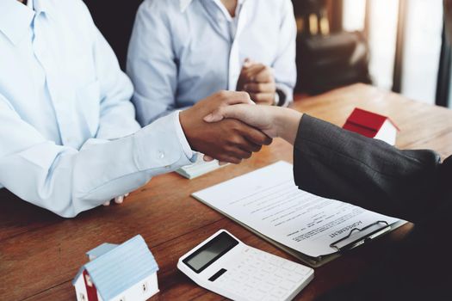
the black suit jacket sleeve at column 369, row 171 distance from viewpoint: 106.4 cm
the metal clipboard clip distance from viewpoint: 107.6 cm
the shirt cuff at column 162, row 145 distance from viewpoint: 116.2 cm
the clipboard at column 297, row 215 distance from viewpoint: 115.2 cm
